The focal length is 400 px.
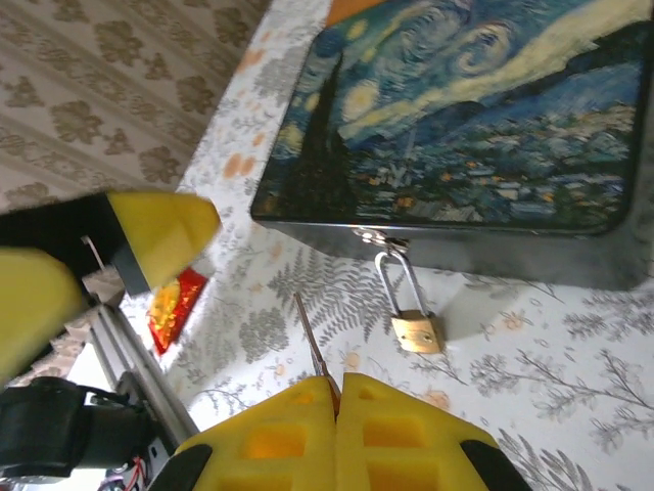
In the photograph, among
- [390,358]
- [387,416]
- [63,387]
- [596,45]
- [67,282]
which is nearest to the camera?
[387,416]

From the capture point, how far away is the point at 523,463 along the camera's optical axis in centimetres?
20.6

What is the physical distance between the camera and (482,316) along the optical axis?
0.814 ft

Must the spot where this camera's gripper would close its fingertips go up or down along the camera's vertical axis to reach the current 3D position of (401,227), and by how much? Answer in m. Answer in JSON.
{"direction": "up", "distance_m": 0.045}

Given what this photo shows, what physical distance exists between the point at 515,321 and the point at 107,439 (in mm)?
412

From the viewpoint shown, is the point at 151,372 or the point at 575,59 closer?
the point at 575,59

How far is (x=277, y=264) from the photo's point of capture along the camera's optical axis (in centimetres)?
40.4

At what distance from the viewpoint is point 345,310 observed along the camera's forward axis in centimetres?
32.4

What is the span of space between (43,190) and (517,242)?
0.684 metres

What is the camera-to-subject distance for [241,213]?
489 millimetres

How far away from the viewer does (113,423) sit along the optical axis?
41.8 centimetres

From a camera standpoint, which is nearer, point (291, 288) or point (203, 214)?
point (203, 214)

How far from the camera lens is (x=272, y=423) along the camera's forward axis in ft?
0.231

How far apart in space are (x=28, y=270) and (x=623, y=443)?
0.245m

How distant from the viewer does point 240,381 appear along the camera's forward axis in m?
0.380

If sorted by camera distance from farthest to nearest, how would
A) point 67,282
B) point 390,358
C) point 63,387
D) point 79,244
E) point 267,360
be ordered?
point 63,387 → point 267,360 → point 390,358 → point 79,244 → point 67,282

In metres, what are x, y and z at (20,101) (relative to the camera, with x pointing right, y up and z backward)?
(-0.443, 0.205, -0.565)

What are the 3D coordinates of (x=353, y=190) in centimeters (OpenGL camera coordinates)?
(1.4, 3.3, -24.0)

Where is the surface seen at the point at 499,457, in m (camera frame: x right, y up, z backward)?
(0.025, -0.032, -0.059)

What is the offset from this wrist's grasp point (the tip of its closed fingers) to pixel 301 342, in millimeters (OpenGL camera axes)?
(-25, -48, -250)

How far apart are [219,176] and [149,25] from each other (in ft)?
0.993

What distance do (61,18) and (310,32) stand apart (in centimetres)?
36.5

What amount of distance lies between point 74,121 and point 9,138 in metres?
0.087

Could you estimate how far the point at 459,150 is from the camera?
0.198m

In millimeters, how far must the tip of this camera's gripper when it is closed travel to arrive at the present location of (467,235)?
118

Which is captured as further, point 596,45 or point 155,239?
point 155,239

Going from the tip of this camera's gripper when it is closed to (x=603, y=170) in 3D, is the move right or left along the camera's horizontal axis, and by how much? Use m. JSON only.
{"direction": "right", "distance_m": 0.102}
